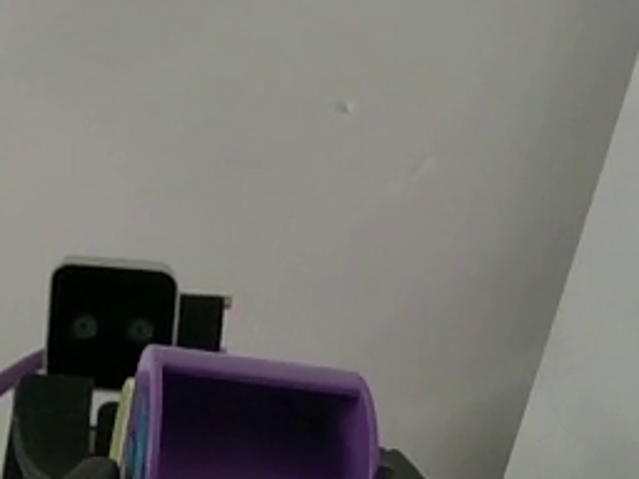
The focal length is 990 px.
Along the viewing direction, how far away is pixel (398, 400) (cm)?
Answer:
74.7
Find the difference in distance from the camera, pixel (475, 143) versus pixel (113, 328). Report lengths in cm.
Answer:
38.8
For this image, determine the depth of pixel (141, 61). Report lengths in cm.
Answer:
69.3
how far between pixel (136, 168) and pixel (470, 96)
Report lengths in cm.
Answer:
24.0
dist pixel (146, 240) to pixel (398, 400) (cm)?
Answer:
22.4
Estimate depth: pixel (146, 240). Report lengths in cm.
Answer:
71.4
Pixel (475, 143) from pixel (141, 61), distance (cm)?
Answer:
24.1
